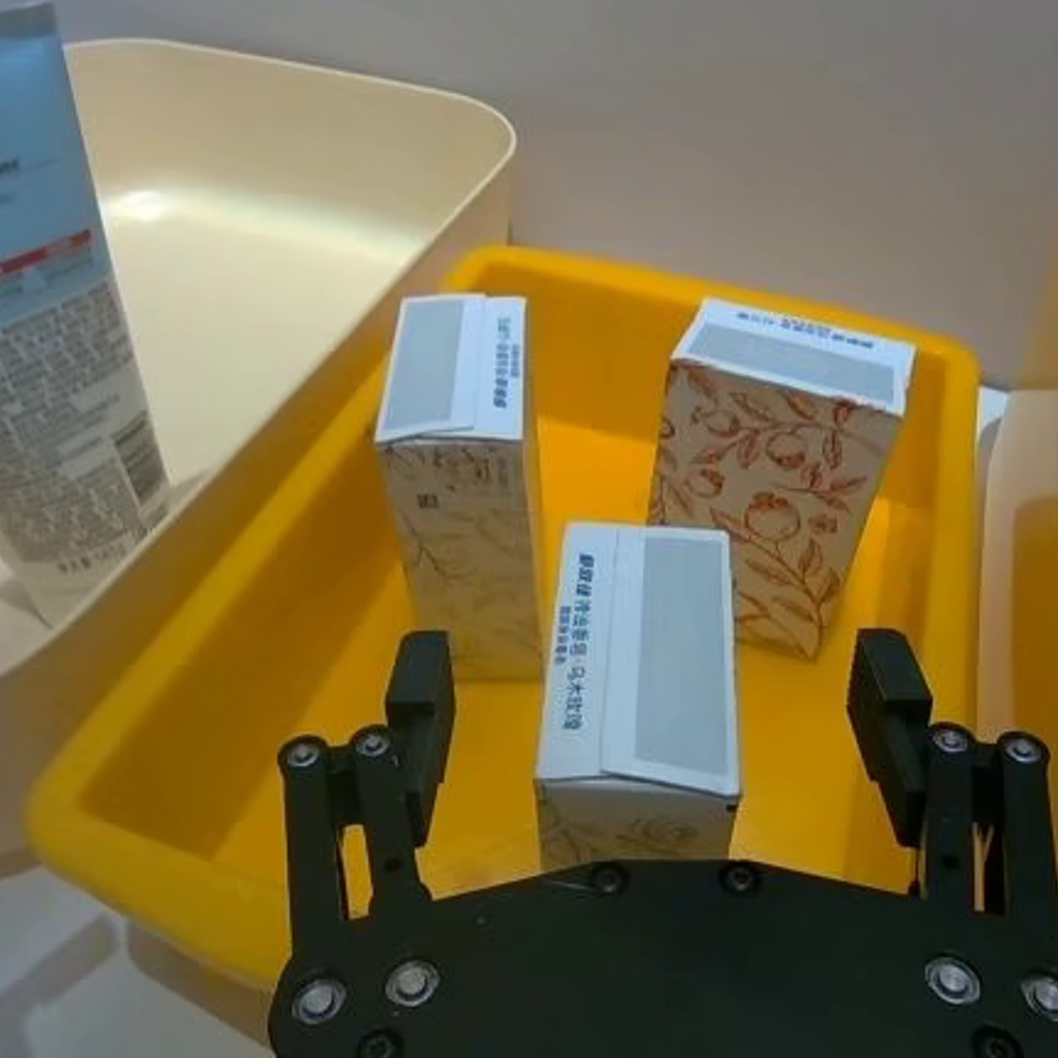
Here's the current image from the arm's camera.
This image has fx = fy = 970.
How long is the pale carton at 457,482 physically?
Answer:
10.0 cm.
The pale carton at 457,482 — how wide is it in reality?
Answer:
3.5 cm.
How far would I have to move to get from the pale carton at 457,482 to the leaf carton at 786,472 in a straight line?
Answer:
8.9 cm.
